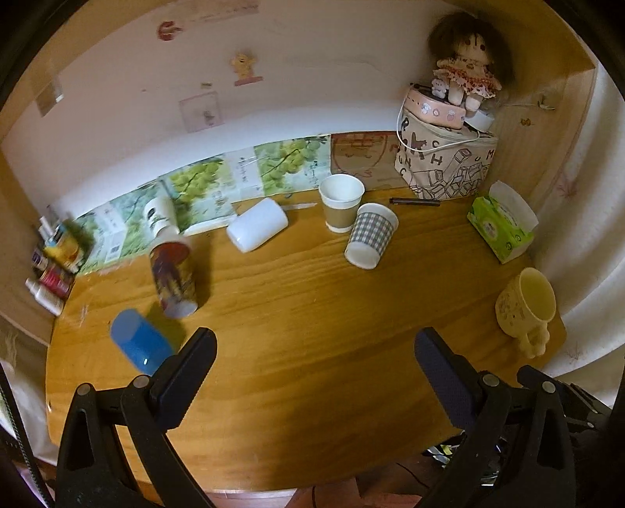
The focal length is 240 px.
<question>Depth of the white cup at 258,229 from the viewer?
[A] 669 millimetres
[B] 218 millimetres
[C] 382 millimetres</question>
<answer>C</answer>
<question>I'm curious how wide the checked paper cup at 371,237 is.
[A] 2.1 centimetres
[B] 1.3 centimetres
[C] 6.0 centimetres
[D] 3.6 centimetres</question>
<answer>C</answer>
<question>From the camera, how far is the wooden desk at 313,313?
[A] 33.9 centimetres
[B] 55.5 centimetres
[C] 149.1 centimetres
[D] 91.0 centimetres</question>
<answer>A</answer>
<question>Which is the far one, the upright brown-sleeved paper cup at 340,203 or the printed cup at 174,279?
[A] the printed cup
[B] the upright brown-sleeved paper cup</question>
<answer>B</answer>
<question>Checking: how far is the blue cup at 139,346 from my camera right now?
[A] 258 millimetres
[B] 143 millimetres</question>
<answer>A</answer>
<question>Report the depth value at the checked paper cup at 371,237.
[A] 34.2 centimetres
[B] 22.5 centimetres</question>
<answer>A</answer>
